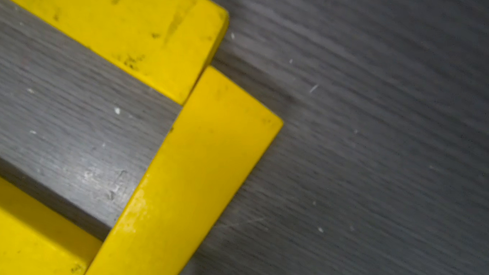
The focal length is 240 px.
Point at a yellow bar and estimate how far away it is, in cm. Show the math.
Position in the image: (224, 130)
Edge pixels: (144, 174), (213, 223)
Apparent size = √((213 − 144)² + (223 − 174)²) = 85 px
Real size ≈ 2.9 cm
Depth = focal length × real size ÷ apparent size = 240 × 2.9 ÷ 85 = 8.2 cm
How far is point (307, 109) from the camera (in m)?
0.087
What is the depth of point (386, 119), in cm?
8.5
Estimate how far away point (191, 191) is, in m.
0.085
